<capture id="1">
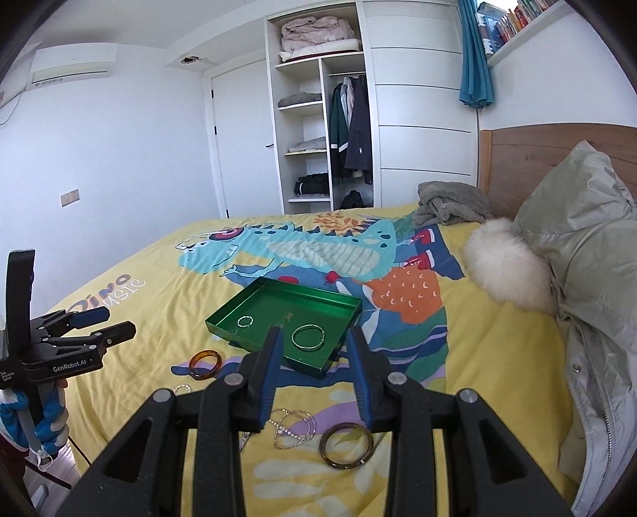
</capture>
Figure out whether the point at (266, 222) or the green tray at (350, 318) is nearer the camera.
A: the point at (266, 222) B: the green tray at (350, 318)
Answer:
B
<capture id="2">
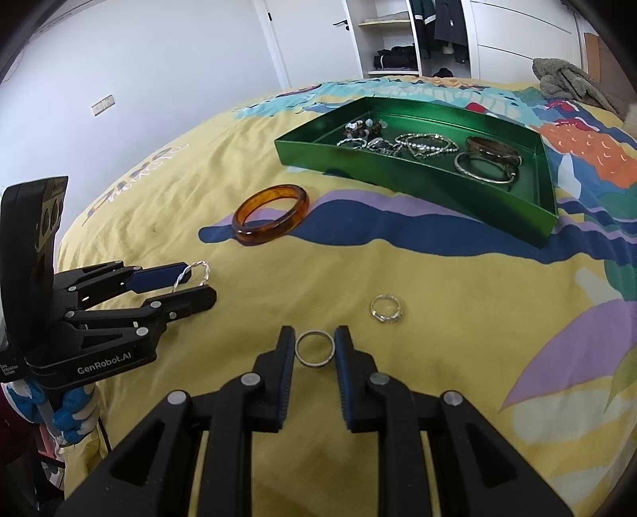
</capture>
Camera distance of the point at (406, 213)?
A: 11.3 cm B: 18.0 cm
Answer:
B
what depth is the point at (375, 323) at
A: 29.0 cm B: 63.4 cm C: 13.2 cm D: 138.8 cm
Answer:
C
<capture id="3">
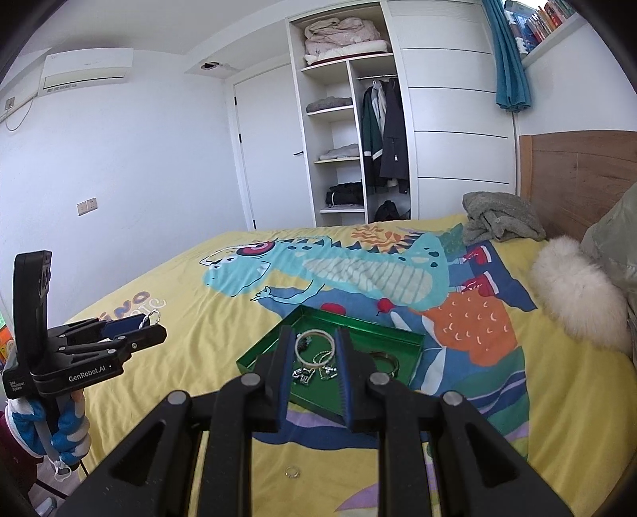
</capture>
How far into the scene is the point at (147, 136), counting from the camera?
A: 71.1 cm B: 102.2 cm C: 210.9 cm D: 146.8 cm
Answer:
D
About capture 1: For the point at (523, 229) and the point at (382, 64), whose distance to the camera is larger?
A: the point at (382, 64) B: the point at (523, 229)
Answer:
A
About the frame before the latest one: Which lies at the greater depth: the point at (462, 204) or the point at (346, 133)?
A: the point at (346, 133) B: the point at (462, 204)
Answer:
A
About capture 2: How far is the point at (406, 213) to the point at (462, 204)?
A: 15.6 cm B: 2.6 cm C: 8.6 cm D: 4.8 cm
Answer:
D
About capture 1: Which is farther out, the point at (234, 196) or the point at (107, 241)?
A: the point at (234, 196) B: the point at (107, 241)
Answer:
A
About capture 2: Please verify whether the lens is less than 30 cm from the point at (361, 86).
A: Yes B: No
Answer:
B
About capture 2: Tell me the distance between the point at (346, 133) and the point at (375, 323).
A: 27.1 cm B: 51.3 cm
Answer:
A
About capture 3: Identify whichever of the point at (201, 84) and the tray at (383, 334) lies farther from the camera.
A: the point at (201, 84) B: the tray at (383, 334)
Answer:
A
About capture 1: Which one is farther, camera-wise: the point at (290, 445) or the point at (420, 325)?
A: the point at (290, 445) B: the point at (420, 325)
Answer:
B
